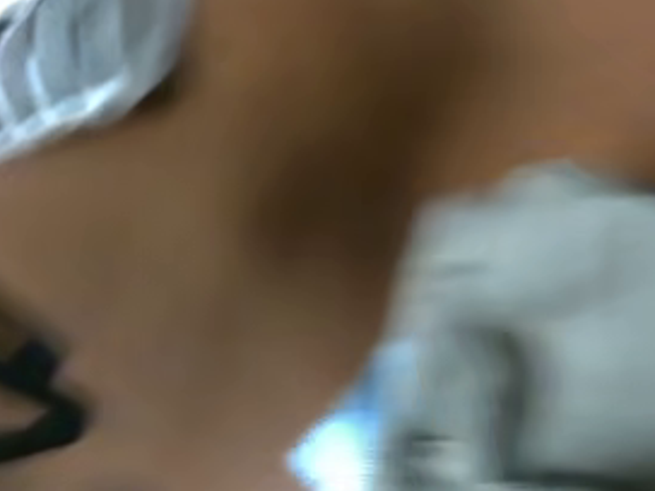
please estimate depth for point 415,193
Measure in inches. 15 in
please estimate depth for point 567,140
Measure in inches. 14 in
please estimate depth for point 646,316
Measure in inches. 12 in
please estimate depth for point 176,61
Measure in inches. 18 in
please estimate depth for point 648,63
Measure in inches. 14 in
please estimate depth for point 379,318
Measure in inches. 14 in
